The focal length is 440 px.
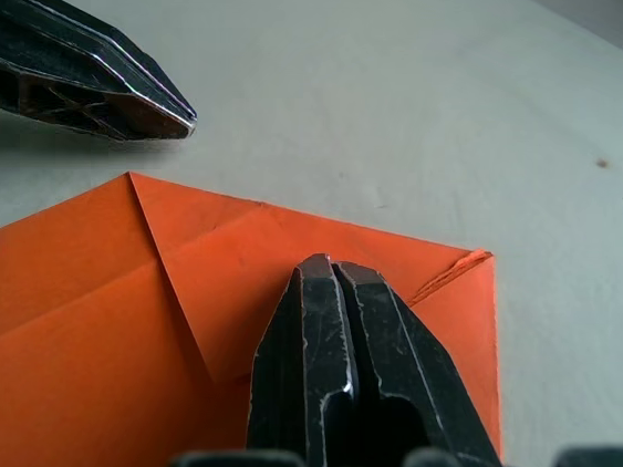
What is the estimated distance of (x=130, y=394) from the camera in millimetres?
90

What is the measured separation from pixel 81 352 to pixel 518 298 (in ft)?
0.34

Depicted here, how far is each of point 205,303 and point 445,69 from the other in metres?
0.12

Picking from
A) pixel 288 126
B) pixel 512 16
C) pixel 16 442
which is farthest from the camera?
pixel 512 16

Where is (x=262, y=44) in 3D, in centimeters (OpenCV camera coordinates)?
(-1.8, -6.9, 15.6)

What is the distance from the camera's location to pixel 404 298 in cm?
10.5

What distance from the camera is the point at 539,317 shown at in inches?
4.20

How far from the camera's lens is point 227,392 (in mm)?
90

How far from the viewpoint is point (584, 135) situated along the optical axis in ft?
0.46

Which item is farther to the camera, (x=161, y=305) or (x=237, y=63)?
(x=237, y=63)

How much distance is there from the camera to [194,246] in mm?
107

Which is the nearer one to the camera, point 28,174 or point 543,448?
point 543,448

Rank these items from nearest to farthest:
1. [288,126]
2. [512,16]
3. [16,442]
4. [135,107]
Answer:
1. [16,442]
2. [135,107]
3. [288,126]
4. [512,16]

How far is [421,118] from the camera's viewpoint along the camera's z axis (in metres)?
0.14

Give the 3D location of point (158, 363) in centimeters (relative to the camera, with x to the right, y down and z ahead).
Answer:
(-3.3, 2.8, 9.3)

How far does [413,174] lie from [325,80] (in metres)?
0.05

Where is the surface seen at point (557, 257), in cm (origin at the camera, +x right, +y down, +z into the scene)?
(6.5, 0.6, 11.6)

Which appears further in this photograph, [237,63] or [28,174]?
[237,63]

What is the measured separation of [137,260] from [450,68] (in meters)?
0.12

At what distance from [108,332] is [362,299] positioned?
0.06 m

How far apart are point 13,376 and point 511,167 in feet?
0.46

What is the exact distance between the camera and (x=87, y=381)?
9.0 cm

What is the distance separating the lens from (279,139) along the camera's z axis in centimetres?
13.2
